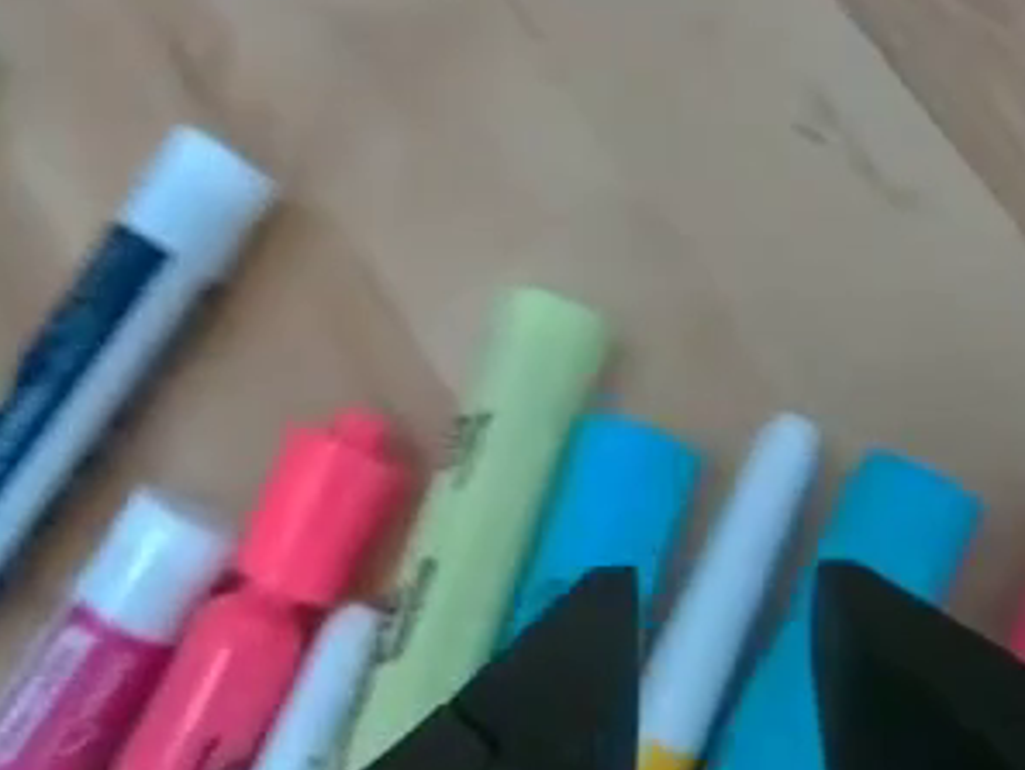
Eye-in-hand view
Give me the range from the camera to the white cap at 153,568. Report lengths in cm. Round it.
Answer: 16 centimetres
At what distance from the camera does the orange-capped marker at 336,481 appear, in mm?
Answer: 163 millimetres
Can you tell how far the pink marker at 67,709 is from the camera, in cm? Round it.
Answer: 16 centimetres
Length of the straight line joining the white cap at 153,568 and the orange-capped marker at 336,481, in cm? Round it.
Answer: 3 centimetres
